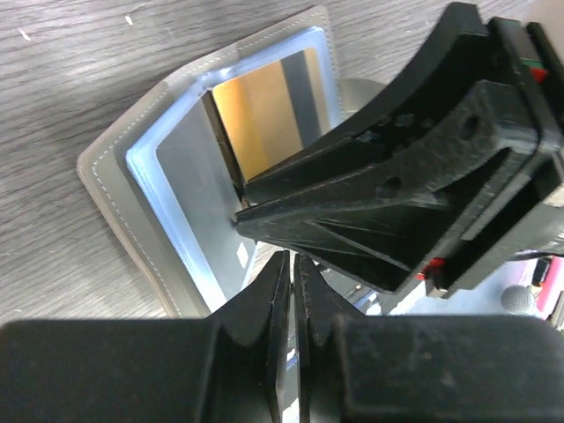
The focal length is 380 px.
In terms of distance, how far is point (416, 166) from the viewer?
120 millimetres

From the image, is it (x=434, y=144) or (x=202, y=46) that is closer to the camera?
(x=434, y=144)

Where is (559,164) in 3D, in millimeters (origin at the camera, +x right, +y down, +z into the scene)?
(72, -12, 95)

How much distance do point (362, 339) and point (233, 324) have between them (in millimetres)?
48

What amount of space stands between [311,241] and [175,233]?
6.1cm

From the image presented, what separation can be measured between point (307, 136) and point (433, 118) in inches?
2.90

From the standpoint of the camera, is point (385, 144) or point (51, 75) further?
point (385, 144)

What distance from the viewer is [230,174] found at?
0.183 metres

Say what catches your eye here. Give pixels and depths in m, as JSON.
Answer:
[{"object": "gold card", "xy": [263, 114], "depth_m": 0.181}]

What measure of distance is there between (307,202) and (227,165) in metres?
0.051

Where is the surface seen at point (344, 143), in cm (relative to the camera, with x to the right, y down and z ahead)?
(2.6, -2.9, 15.9)

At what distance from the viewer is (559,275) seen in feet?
2.474

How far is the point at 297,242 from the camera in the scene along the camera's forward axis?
0.175m

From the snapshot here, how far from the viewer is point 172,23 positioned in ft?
0.504

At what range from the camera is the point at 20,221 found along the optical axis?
14.3 centimetres

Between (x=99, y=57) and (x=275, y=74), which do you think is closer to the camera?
(x=99, y=57)

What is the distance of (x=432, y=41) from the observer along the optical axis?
5.25 inches

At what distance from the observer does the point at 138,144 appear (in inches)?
5.31
